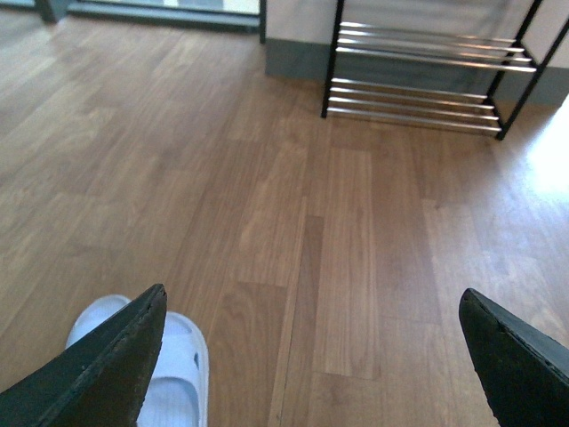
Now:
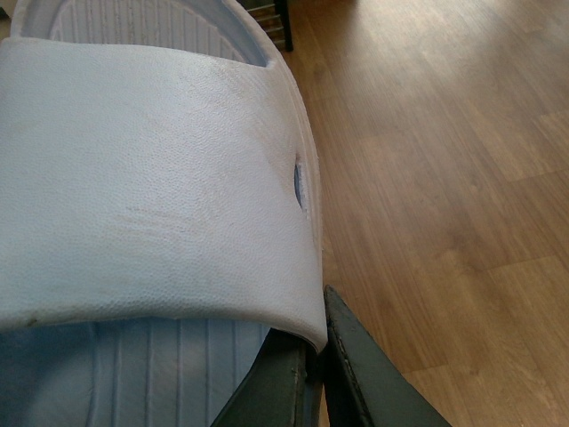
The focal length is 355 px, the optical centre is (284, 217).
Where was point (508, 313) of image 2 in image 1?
out of view
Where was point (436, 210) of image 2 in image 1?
hidden
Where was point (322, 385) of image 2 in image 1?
on the gripper
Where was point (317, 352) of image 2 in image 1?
on the gripper
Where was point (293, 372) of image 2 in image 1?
on the gripper
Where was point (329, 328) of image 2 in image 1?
on the gripper
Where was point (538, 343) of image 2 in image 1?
out of view
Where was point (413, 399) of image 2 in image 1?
on the gripper
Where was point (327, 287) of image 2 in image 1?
on the gripper
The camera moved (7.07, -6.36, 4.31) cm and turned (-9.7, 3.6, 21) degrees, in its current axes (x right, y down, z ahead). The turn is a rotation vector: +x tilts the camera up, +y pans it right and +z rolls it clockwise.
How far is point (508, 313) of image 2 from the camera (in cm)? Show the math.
Match in image 1: out of view, so can't triangulate
Depth by eye: about 50.9 cm
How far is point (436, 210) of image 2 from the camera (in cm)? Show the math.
Match in image 1: hidden, so can't triangulate
Depth by eye: about 60.8 cm
